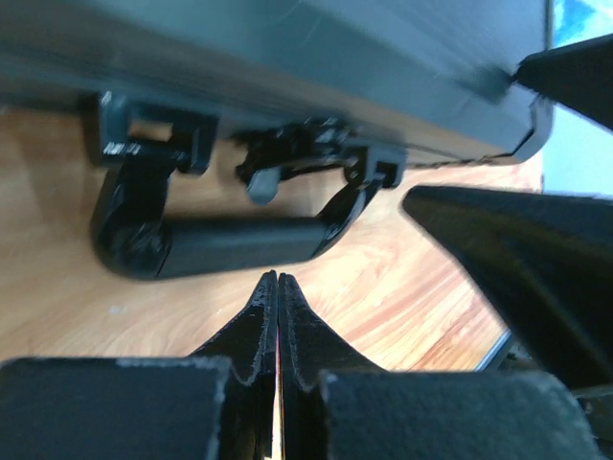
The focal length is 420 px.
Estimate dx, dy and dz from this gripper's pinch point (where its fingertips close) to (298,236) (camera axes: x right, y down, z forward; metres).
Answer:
(0.006, -0.016, 0.046)

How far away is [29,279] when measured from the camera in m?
0.131

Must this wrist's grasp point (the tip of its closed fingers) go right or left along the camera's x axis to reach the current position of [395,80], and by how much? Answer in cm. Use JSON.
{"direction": "right", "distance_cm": 3.5}

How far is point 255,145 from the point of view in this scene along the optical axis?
15.9 centimetres

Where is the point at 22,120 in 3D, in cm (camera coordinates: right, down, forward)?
(-9.2, -3.6, 12.8)

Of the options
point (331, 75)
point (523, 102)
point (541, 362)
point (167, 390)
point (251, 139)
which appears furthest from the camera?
point (523, 102)

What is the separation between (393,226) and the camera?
1.020 feet

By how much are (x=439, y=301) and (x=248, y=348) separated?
32.4 centimetres

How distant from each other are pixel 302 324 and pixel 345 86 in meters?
0.060

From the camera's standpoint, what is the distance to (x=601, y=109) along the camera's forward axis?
0.180 meters

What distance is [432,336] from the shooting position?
367mm

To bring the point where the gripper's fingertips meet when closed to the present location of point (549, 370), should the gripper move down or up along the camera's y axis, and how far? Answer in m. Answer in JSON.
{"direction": "down", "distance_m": 0.024}

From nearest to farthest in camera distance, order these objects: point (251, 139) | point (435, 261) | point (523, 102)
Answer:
point (251, 139), point (523, 102), point (435, 261)

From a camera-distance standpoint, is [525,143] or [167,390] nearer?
[167,390]

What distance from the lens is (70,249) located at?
0.141 m

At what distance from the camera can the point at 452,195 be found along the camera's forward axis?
133 millimetres

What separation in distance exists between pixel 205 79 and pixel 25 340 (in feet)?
0.350

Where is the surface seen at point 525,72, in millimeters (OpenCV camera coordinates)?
(97, -70, 189)

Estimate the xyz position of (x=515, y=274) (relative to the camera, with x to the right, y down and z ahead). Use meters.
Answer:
(0.063, 0.014, 0.129)

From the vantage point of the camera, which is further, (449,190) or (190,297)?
(190,297)

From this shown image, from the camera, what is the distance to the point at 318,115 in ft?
0.423

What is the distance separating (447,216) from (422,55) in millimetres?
49

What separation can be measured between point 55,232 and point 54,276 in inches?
0.60

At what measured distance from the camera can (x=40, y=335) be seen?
134 mm

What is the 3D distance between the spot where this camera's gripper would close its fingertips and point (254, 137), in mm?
55

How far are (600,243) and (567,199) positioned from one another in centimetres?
1.7

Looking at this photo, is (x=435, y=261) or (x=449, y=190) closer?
(x=449, y=190)
